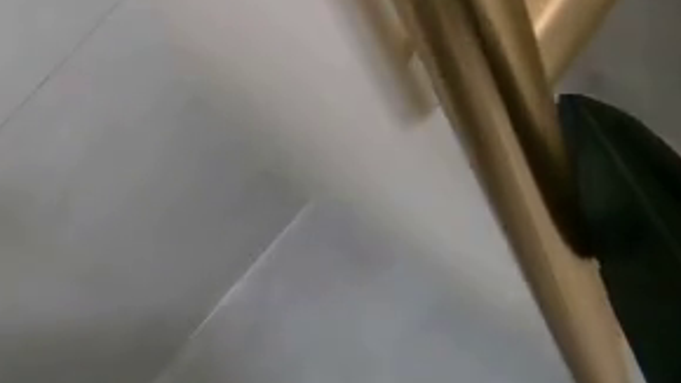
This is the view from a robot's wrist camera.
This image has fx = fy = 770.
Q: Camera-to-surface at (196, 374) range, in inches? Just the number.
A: 34.2
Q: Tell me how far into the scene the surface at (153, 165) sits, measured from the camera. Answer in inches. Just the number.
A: 27.4
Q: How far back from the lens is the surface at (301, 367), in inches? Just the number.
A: 32.5
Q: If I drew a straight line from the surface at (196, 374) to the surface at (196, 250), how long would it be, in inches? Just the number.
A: 6.3
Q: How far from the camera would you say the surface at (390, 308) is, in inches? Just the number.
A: 32.3
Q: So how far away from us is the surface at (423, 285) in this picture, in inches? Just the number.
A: 32.5
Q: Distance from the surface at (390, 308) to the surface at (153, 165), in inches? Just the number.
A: 11.4
